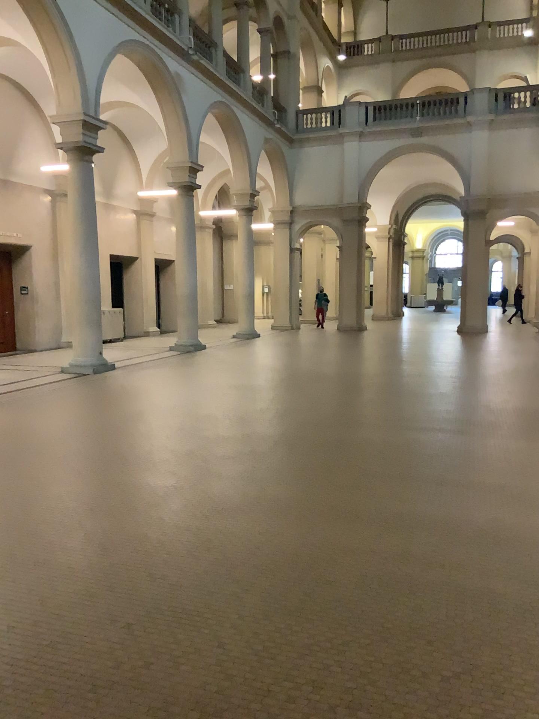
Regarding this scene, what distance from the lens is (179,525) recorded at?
12.8 feet

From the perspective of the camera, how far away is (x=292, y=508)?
4203mm

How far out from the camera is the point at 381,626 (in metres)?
2.75

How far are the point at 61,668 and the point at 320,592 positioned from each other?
127 centimetres

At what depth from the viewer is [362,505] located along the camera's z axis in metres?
4.25

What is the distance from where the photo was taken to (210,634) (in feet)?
8.81

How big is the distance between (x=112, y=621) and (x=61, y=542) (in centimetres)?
102

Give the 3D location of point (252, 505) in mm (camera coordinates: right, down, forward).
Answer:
(-112, 1095, 4246)

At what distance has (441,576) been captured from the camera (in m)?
3.22

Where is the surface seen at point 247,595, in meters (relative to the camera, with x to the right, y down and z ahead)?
(-0.11, 1.24, 3.03)

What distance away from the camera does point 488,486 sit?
4.60 metres

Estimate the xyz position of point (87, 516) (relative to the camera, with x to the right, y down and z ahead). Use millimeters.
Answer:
(-1231, 1121, 4051)

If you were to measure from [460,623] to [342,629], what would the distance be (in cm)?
55

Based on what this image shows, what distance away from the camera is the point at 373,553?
3502mm

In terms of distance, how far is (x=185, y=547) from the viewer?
356cm
